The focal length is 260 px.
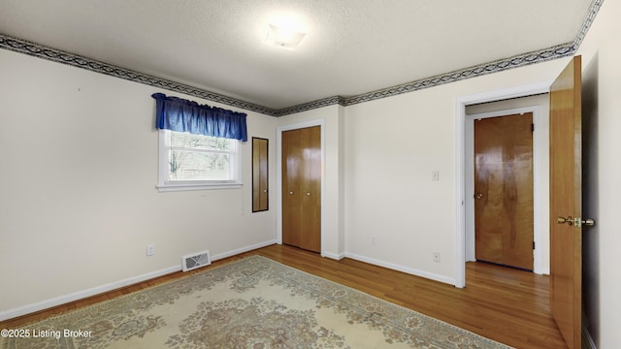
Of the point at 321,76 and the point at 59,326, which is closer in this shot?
the point at 59,326

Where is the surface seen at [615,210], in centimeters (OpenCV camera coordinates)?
(171, 20, 143)

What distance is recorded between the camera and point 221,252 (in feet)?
12.2

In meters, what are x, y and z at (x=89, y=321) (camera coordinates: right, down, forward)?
(-1.84, 1.23, 2.13)

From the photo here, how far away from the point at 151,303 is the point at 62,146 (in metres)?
1.70

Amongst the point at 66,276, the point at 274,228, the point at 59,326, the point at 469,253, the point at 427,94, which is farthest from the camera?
the point at 274,228

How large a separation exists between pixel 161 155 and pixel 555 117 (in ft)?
12.9

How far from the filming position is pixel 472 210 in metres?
3.73

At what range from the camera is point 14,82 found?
2.19m

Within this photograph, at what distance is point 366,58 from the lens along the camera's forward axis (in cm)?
255

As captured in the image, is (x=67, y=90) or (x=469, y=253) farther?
(x=469, y=253)

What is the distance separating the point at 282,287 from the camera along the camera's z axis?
2773mm

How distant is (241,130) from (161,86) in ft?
3.82

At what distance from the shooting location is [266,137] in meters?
4.39

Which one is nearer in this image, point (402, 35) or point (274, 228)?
point (402, 35)

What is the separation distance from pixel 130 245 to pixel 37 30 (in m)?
2.11

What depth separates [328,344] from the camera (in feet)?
6.10

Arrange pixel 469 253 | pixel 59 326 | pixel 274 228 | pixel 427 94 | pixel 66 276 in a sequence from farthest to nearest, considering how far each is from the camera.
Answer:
pixel 274 228 > pixel 469 253 > pixel 427 94 > pixel 66 276 > pixel 59 326

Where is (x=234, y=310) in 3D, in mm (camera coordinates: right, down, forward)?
(-685, 1225, 2299)

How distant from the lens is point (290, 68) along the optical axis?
2.76 m

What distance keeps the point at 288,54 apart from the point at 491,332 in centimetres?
291

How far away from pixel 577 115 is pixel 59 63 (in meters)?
4.20

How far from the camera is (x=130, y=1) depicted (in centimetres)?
171
